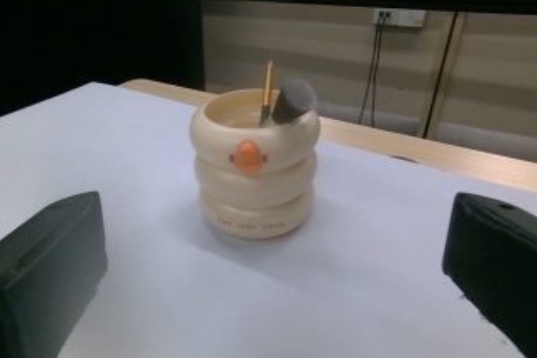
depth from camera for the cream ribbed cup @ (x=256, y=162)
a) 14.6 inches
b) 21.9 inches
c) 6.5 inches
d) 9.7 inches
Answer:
d
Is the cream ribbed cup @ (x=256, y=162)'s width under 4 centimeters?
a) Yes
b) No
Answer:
b
